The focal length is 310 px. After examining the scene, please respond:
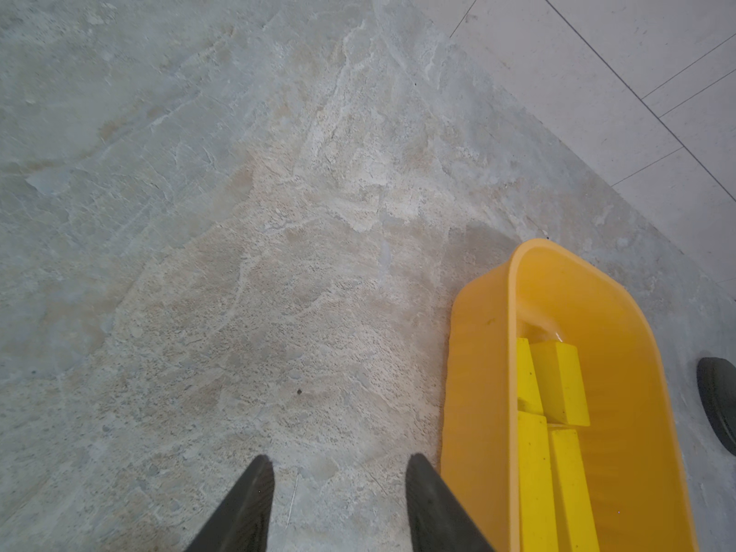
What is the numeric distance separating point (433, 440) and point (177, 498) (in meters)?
0.150

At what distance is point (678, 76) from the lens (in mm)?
395

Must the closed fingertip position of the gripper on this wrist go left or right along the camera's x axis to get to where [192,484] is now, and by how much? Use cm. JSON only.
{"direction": "left", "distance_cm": 7.4}

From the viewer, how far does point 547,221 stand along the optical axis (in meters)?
0.364

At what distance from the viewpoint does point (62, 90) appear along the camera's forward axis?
0.519ft

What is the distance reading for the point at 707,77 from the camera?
39.1 cm

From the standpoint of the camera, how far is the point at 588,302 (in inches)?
10.47

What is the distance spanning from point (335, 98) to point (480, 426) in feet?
0.814

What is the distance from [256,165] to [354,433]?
0.563 feet

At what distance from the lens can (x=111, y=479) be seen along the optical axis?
121 mm

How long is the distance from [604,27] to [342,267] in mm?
404

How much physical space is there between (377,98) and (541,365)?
0.252m

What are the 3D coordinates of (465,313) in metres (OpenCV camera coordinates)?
(0.068, 0.026, 0.225)

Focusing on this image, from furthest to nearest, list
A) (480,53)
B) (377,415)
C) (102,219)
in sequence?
(480,53) > (377,415) > (102,219)

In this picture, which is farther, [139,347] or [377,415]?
[377,415]

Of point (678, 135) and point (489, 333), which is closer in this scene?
point (489, 333)

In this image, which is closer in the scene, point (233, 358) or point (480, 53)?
point (233, 358)

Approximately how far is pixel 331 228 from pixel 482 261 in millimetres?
146

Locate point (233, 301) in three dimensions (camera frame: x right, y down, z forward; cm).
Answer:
(-7.7, 1.4, 16.9)

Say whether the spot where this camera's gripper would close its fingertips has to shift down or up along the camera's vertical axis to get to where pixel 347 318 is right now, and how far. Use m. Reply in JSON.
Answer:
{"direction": "up", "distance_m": 0.028}

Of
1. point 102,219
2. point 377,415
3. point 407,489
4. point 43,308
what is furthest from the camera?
point 377,415

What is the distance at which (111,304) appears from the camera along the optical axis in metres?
0.140

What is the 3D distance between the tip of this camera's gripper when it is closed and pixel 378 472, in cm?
10.4

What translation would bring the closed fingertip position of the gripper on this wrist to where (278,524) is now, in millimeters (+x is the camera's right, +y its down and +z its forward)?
(-37, 62, 54)

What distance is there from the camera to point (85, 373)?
127 mm

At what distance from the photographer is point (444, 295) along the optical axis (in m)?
0.250

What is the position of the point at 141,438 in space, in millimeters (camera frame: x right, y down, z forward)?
(-104, 69, 130)
